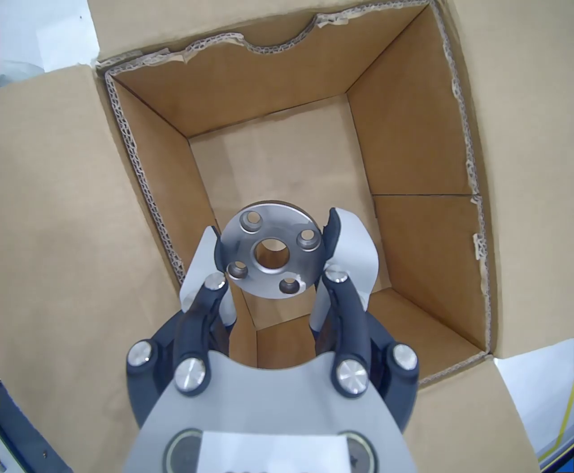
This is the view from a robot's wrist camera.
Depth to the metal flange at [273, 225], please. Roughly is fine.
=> About 11 cm.
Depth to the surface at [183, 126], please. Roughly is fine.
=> About 23 cm.
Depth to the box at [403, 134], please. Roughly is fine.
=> About 21 cm.
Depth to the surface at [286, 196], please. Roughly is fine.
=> About 29 cm.
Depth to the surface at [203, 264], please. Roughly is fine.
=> About 10 cm.
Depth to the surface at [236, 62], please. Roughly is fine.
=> About 15 cm.
